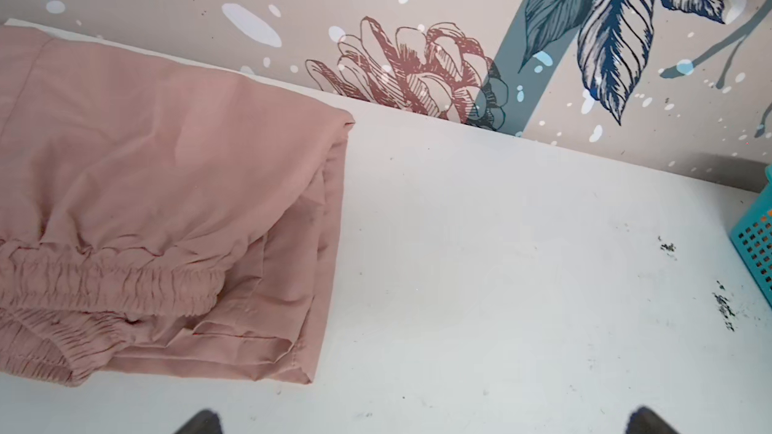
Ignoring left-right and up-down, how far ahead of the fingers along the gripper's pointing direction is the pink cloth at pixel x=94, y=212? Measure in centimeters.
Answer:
Approx. 19.9cm
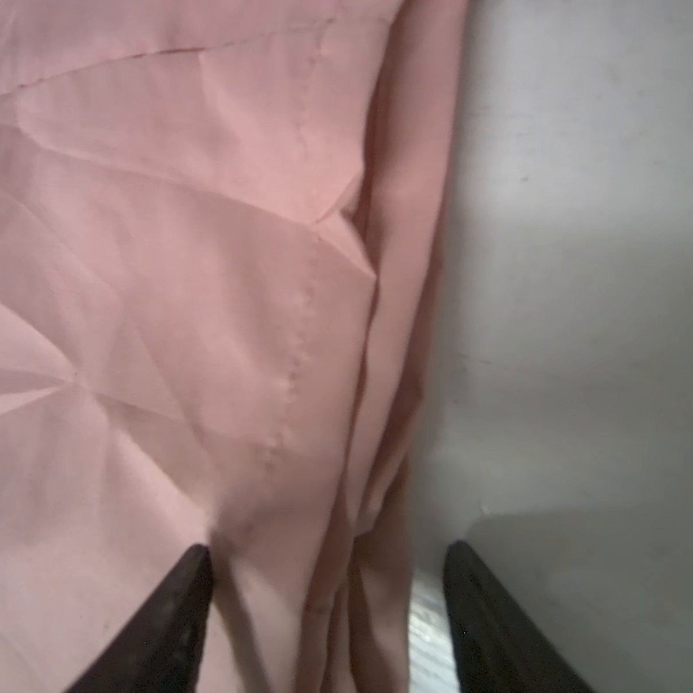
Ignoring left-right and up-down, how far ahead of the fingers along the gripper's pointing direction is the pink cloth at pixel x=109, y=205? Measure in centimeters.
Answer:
Approx. 5.9cm
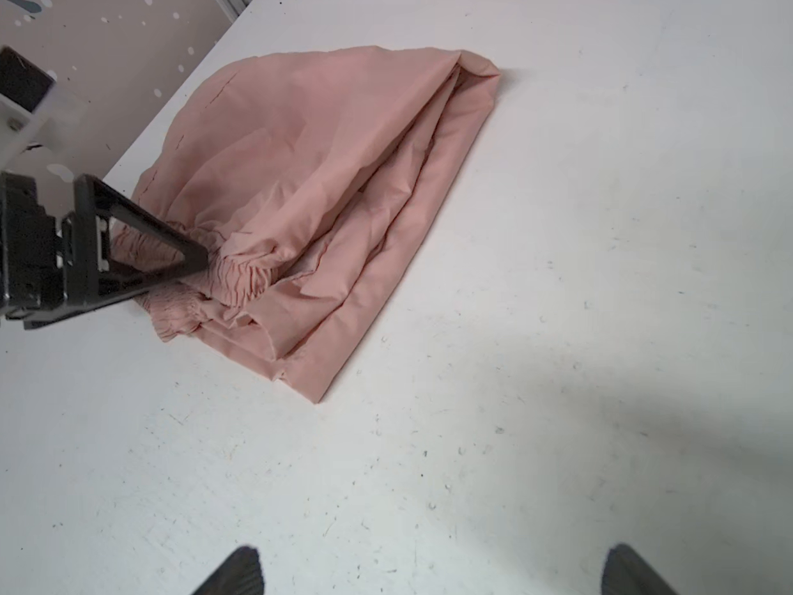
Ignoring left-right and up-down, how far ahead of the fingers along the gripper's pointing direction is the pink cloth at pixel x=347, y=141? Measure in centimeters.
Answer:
Approx. 24.9cm
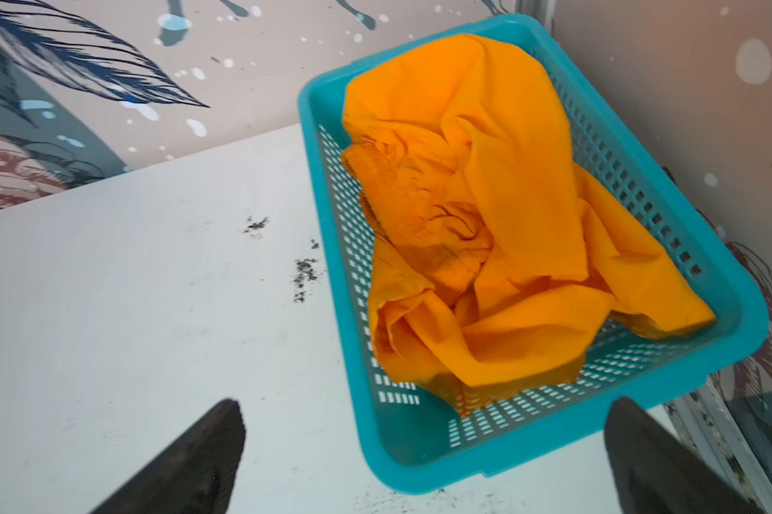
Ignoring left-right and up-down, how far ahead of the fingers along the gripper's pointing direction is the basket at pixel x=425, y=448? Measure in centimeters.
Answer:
Approx. 7.9cm
